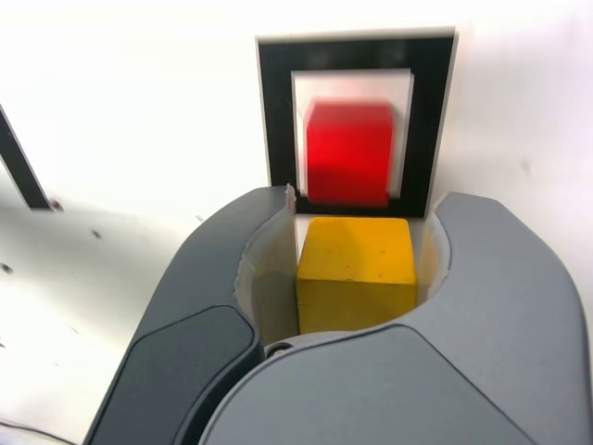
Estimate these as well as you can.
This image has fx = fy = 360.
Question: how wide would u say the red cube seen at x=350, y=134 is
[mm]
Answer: 40

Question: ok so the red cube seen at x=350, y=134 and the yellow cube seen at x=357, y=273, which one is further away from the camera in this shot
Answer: red cube

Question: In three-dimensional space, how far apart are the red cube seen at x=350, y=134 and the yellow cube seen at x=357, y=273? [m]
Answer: 0.071

